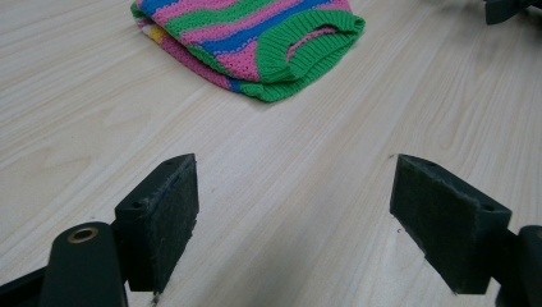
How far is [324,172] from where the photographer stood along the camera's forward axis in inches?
6.63

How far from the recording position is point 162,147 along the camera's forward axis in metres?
0.164

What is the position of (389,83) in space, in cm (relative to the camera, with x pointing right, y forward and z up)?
(9.5, 22.2, 5.6)

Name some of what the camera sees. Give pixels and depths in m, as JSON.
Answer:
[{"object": "garment", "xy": [256, 39], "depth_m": 0.205}]

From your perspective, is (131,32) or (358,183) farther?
(131,32)

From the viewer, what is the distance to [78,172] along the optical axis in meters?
0.149

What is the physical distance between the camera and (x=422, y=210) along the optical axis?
8.2 centimetres

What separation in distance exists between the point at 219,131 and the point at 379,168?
0.340 ft

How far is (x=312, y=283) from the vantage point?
13.3 cm

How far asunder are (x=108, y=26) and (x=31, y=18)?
0.182 feet

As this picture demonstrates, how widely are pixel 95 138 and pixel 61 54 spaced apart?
8.5 centimetres

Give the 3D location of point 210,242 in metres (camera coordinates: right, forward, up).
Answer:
(-0.030, 0.137, -0.044)

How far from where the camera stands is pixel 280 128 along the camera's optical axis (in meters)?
0.183

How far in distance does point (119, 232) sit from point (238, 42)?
0.167 meters

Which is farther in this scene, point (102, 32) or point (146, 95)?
point (102, 32)

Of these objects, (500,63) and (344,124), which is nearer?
(344,124)

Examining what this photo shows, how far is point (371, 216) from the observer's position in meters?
0.156

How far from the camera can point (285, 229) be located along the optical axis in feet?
0.479
